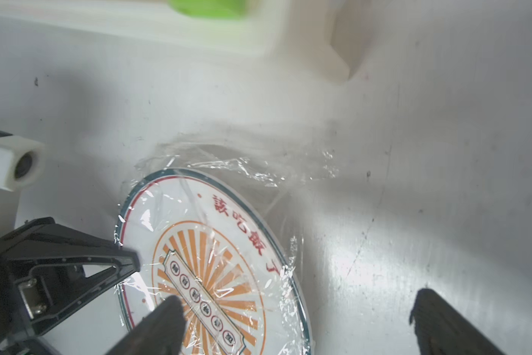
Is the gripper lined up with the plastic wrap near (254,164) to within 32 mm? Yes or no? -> yes
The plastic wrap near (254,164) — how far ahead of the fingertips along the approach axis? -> 78 mm
